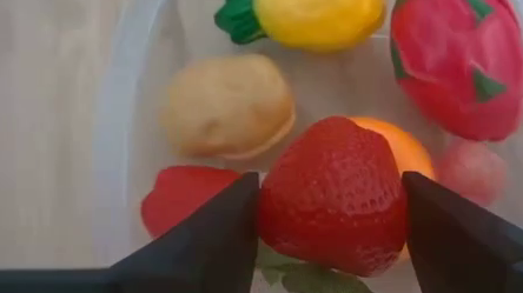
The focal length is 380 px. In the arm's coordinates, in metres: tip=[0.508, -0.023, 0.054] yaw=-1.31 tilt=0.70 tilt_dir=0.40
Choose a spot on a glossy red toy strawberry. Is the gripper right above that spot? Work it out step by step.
Glossy red toy strawberry: pixel (332, 194)
Where the gripper would land: (333, 184)
Error right in the image ≈ 0.001 m
Error up in the image ≈ -0.005 m
Image right, in the arm's axes = (cos(yaw), sin(yaw)) = (cos(-1.31), sin(-1.31)) = (0.258, -0.966)
Image up, in the arm's axes = (-sin(yaw), cos(yaw)) = (0.966, 0.258)
Move = error right × image right + error up × image up = 0.001 × (0.258, -0.966) + (-0.005) × (0.966, 0.258) = (-0.005, -0.002) m
Target = tip + move = (0.508, -0.023) + (-0.005, -0.002) = (0.503, -0.025) m
Length of the move = √((-0.005)² + (-0.002)²) = 0.005 m
Lined up (within 0.02 m)? 0.005 < 0.02, so yes
